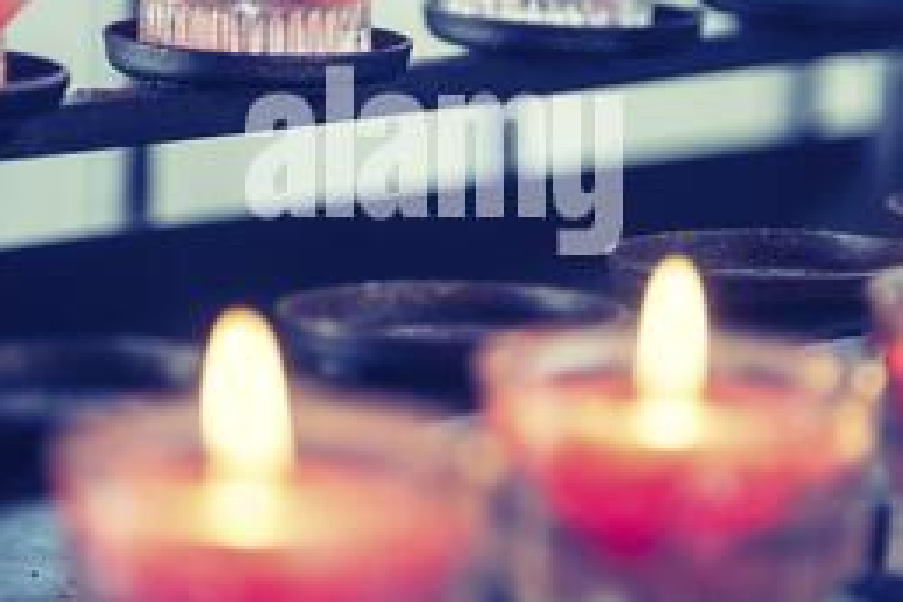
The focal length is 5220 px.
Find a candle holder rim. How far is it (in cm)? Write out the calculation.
Position in the image: (621, 348)
Opposite edges: (477, 351), (880, 369)
Size in pixels = √((880 − 477)² + (369 − 351)²) = 403 px
Actual size ≈ 6.6 cm
Depth = focal length × actual size / size in pixels = 5220 × 6.6 / 403 = 85.5 cm
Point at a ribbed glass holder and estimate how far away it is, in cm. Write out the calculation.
Position in the image: (257, 26)
Opposite edges: (141, 19), (369, 29)
Size in pixels = √((369 − 141)² + (29 − 19)²) = 228 px
Actual size ≈ 4.4 cm
Depth = focal length × actual size / size in pixels = 5220 × 4.4 / 228 = 100.7 cm
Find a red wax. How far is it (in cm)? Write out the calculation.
Position in the image: (274, 582)
Opposite edges: (82, 558), (463, 568)
Size in pixels = √((463 − 82)² + (568 − 558)²) = 381 px
Actual size ≈ 5.7 cm
Depth = focal length × actual size / size in pixels = 5220 × 5.7 / 381 = 78.1 cm
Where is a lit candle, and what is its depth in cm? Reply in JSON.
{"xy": [271, 596], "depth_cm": 78.1}
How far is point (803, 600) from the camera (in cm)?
84.7
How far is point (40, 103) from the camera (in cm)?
96.7
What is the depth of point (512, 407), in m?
0.84
